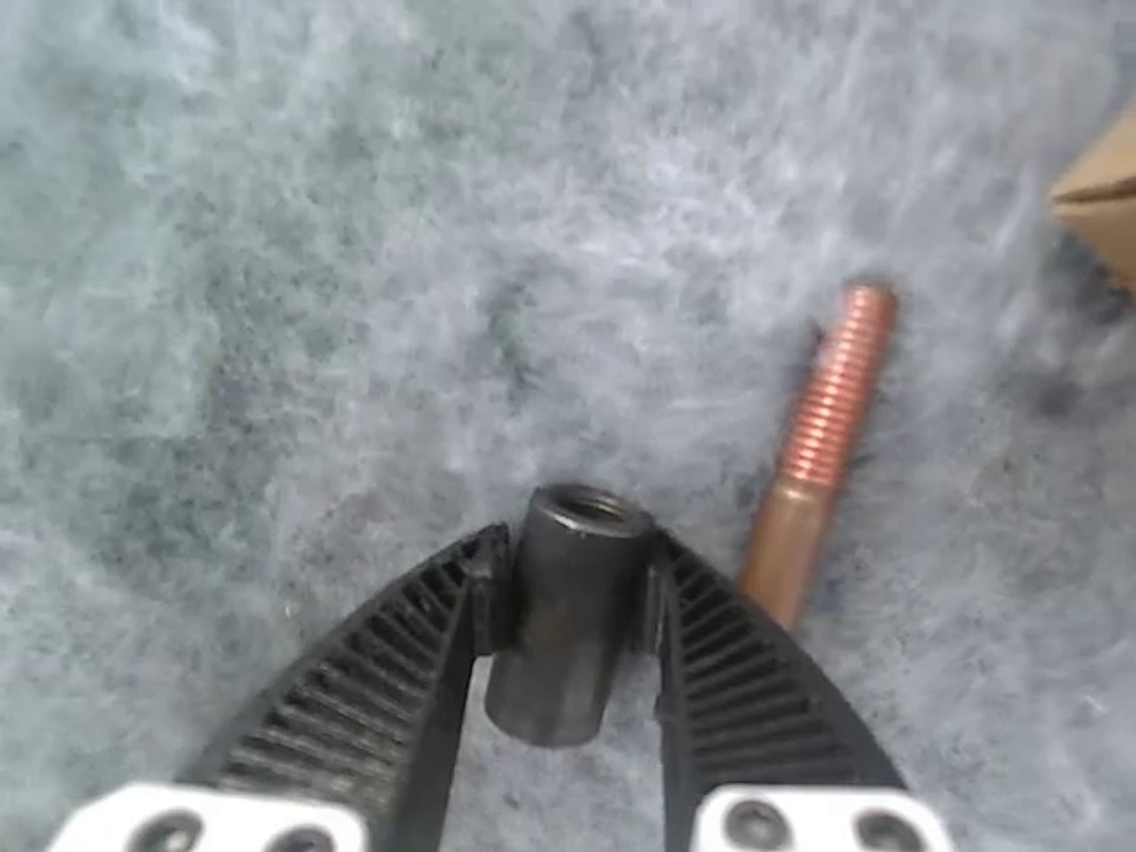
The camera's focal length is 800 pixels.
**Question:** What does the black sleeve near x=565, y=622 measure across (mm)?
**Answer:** 18

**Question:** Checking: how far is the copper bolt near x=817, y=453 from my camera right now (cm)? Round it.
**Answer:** 11

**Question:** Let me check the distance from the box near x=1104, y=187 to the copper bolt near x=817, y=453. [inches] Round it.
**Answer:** 2

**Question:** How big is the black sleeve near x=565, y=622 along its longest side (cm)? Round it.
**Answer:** 4

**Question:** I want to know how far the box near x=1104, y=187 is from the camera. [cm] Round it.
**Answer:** 10

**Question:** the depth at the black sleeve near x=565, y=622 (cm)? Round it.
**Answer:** 11

